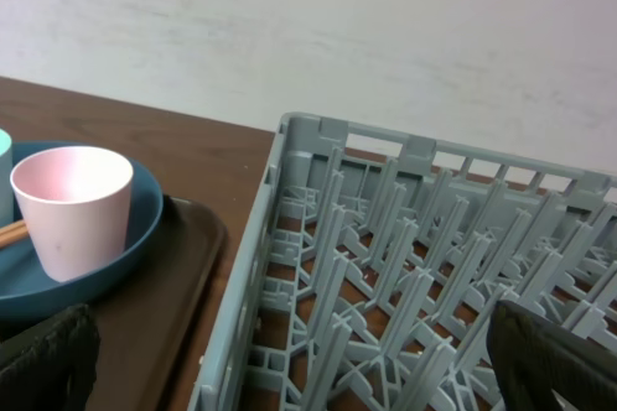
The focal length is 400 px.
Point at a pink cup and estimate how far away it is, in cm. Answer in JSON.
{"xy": [71, 180], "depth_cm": 30.3}
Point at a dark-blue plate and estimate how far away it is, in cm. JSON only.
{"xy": [3, 285], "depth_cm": 28.3}
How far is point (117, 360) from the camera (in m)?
0.254
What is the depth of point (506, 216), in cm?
40.4
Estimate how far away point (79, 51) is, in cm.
58.0
